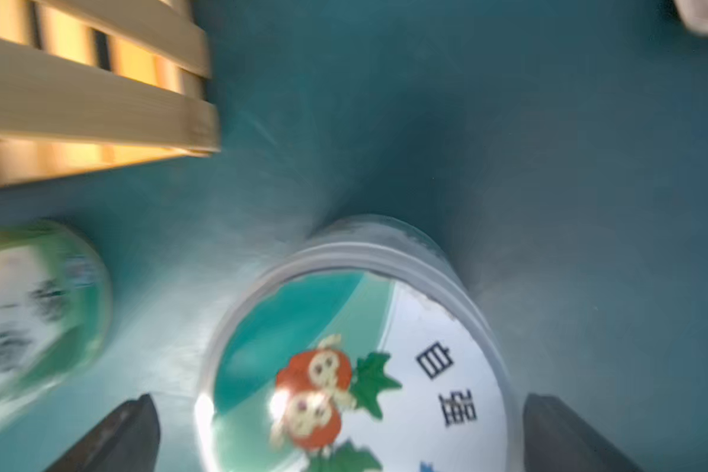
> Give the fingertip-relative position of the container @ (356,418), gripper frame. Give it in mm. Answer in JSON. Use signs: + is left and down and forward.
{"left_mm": -5, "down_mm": -5, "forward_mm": -2}
